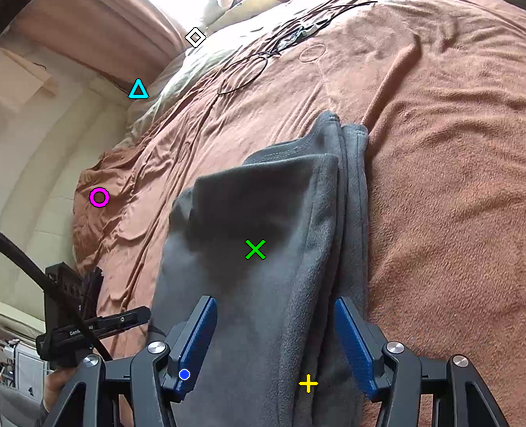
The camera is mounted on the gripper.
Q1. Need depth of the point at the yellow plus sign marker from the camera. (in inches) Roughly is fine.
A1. 5

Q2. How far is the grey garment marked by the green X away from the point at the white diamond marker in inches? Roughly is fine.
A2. 63

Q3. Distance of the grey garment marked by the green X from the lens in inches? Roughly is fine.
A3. 7

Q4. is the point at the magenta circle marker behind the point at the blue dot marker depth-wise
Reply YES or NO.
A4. YES

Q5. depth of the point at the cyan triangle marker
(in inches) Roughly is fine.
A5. 55

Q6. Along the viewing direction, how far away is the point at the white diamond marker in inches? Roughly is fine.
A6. 48

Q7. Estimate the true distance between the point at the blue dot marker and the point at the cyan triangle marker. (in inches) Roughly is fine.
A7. 72

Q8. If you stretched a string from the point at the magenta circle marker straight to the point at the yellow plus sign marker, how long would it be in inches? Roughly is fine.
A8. 40

